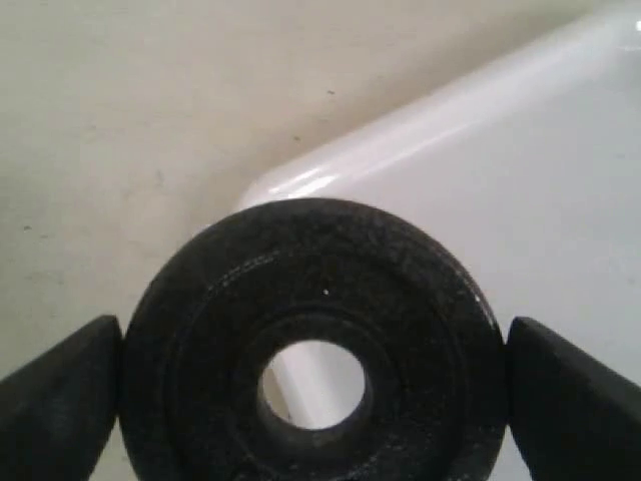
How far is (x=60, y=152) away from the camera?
9.03 inches

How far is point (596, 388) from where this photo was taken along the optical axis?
0.085 metres

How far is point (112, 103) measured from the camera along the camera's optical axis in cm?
22.6

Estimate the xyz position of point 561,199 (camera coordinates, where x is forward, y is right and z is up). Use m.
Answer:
(0.190, 0.093, 0.008)

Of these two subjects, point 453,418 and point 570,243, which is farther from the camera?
point 570,243

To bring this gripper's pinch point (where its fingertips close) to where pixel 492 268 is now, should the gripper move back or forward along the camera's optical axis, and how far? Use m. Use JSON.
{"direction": "forward", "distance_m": 0.073}

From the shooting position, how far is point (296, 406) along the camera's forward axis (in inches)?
8.10

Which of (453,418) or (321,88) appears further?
(321,88)

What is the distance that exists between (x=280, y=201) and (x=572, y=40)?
0.147 metres

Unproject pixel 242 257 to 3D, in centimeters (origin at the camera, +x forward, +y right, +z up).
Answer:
(10.9, -1.7, -0.8)

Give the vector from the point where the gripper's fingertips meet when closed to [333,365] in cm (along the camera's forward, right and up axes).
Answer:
(8.2, 0.6, -2.8)

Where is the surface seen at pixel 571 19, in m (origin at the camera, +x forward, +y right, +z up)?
(0.193, 0.098, 0.077)

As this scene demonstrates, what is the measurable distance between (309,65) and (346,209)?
11.9cm

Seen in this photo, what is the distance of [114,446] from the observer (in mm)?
219

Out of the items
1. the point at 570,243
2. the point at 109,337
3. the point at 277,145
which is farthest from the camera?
the point at 277,145

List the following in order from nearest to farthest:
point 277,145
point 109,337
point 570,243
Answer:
point 109,337 → point 570,243 → point 277,145

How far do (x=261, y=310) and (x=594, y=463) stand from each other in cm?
6.8

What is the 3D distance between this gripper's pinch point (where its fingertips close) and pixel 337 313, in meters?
0.016

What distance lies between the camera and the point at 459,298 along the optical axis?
109mm

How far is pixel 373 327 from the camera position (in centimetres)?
11.0

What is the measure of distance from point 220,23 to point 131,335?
0.506 ft

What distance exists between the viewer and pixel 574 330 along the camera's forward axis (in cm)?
18.7

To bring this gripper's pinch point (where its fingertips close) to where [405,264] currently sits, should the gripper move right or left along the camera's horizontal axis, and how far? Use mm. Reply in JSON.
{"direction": "right", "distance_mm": 19}

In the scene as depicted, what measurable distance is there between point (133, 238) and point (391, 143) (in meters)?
0.120

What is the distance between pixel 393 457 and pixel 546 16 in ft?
0.562

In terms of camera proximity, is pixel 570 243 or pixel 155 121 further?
pixel 155 121

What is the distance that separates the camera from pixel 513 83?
191 mm
